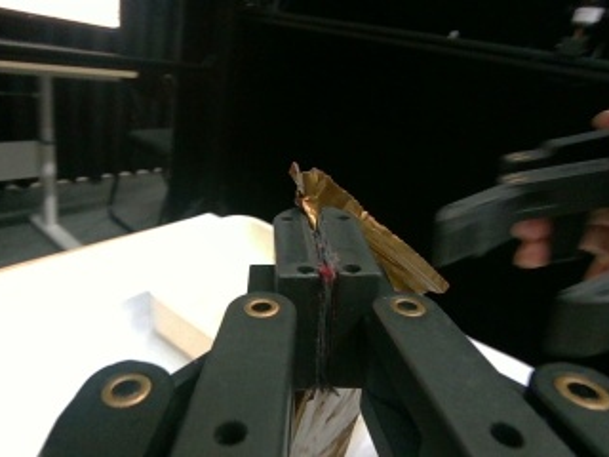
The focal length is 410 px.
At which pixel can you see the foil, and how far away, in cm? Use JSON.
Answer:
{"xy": [387, 242], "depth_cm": 12.3}

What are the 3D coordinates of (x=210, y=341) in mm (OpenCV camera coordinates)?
(-77, 92, 329)

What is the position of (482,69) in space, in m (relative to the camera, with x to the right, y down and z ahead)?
(0.429, -0.386, 1.035)

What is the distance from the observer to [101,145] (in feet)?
7.573

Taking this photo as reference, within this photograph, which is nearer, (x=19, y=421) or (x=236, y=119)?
(x=19, y=421)

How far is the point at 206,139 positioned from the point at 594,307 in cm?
154.4

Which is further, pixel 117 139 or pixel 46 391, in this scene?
pixel 117 139

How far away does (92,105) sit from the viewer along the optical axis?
2.184 m

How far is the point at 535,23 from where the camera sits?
3.348ft

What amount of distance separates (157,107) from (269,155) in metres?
1.113

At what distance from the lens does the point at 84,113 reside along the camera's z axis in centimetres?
216.2

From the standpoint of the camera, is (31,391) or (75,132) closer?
(31,391)

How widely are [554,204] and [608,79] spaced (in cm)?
93.0

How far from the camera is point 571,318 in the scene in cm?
12.8

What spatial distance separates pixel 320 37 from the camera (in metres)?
1.276

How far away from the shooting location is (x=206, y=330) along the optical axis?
0.335 m

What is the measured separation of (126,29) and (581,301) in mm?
2446

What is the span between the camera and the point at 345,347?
84 mm
